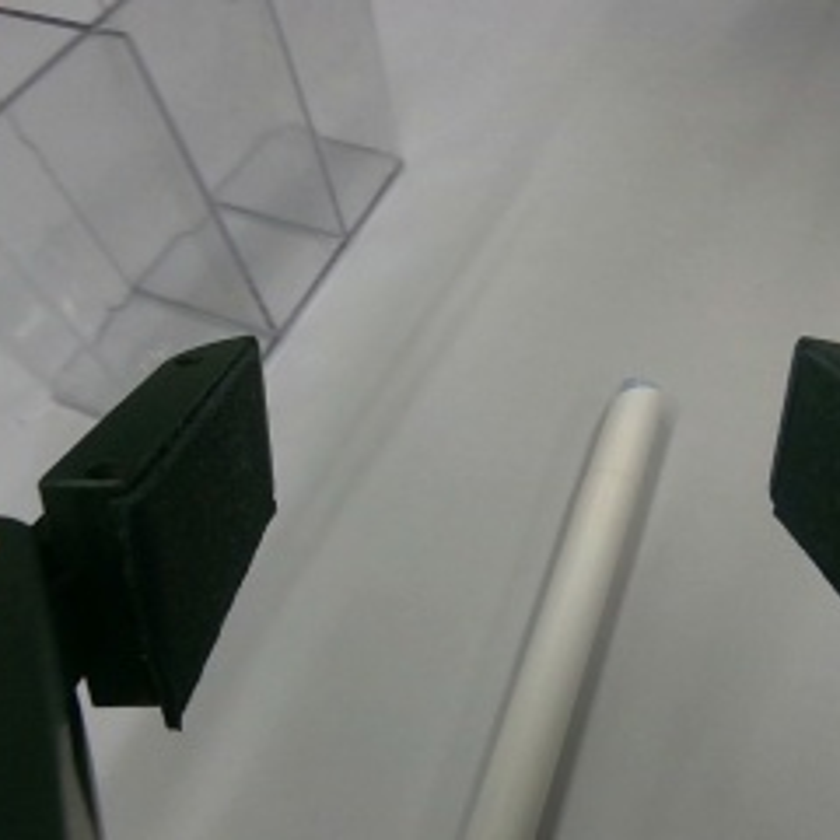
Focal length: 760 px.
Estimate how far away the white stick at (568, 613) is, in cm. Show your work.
True size ≈ 1.3 cm
Endpoints: (540, 605), (600, 624)
Apparent size = √((600 − 540)² + (624 − 605)²) = 63 px
Distance = focal length × true size / apparent size = 760 × 1.3 / 63 = 15.7 cm
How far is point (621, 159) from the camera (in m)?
0.249
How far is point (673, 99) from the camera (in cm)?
26.2
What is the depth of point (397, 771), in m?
0.158
